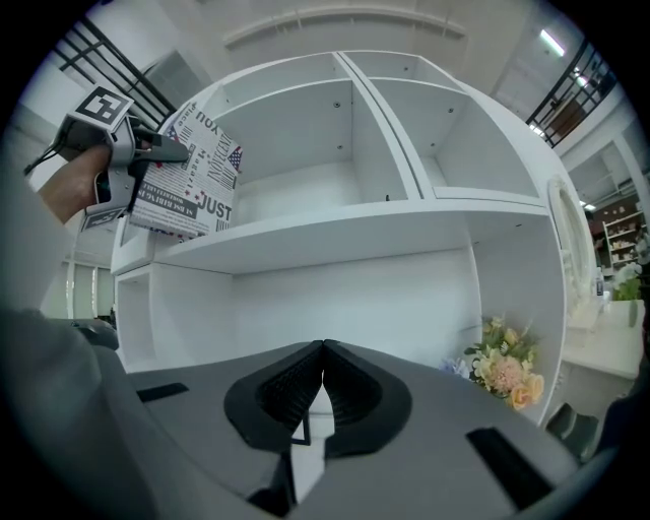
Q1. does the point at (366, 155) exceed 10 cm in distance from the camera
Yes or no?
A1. Yes.

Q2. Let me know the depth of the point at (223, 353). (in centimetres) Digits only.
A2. 30.6

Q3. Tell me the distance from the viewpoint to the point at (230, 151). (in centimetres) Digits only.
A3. 26.8

